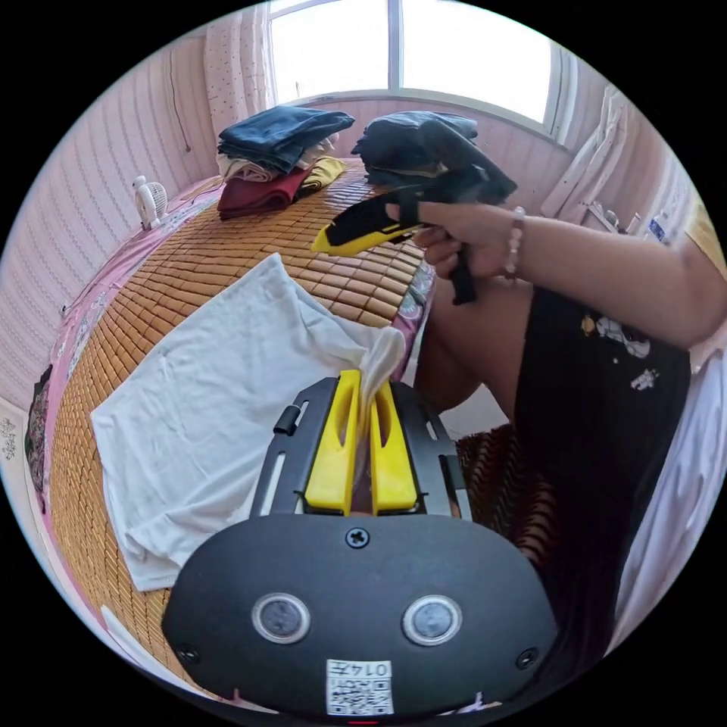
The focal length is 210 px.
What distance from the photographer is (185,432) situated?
21.9 cm

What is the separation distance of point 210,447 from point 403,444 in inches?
10.04

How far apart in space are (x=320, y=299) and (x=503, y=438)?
0.408 metres

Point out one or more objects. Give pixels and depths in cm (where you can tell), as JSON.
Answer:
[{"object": "window", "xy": [409, 54]}, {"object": "bamboo mat", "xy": [227, 257], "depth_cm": 38.9}, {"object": "white shirt", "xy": [219, 394], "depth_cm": 24.2}]

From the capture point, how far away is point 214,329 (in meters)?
0.284

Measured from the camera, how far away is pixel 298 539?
0.143 ft

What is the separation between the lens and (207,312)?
29.9 centimetres

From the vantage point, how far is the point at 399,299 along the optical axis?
0.314 m

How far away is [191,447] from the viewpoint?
211 mm

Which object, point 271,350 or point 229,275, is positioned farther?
point 229,275

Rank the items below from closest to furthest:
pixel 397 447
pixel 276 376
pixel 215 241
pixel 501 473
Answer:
pixel 397 447, pixel 276 376, pixel 501 473, pixel 215 241

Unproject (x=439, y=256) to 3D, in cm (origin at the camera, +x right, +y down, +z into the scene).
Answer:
(7.2, -10.8, 18.1)

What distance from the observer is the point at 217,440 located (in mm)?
217

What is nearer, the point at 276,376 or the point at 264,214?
the point at 276,376

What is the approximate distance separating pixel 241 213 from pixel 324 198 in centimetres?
26.7

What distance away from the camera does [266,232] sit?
423 mm

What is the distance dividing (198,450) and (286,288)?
0.264 m

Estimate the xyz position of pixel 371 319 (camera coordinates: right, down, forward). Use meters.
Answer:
(0.009, -0.069, 0.293)
